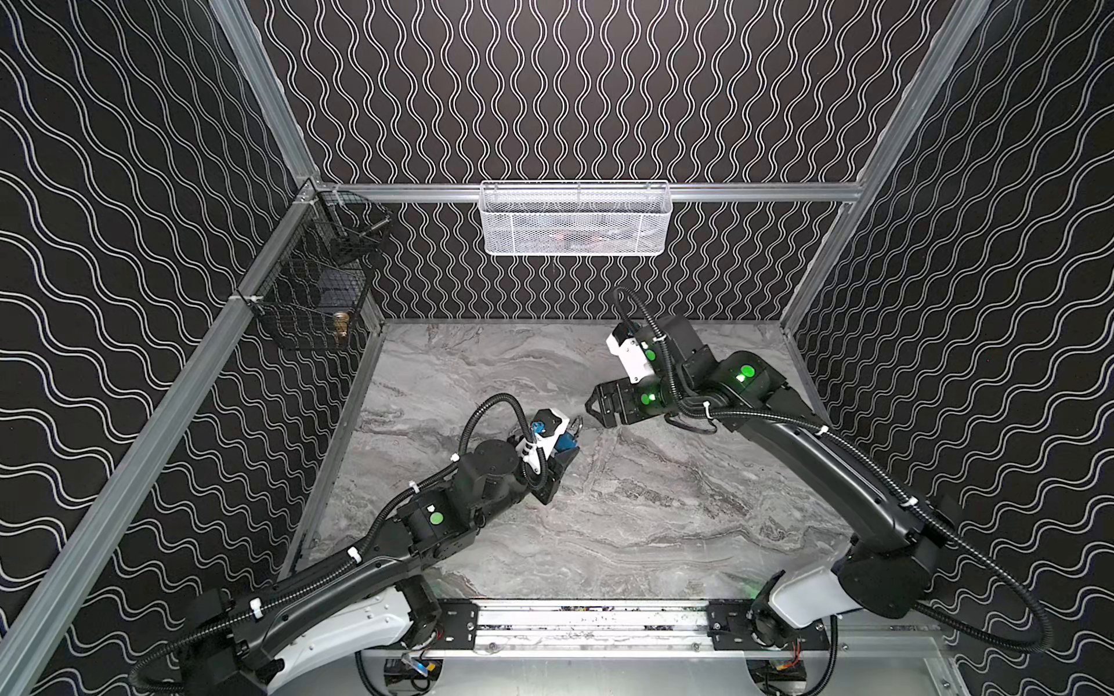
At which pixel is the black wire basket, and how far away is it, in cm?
(307, 296), 94.2 cm
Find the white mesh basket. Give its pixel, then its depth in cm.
(637, 227), 88.3 cm
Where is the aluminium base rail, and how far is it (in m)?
(505, 629), 0.767 m
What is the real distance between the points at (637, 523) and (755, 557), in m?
0.230
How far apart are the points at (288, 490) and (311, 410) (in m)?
0.175
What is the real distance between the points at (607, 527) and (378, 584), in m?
0.492
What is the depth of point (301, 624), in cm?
44.5
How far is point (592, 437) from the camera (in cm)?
99.9
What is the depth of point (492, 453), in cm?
54.2
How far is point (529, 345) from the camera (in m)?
1.176
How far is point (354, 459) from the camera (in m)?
0.966
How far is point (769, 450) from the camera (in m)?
0.476
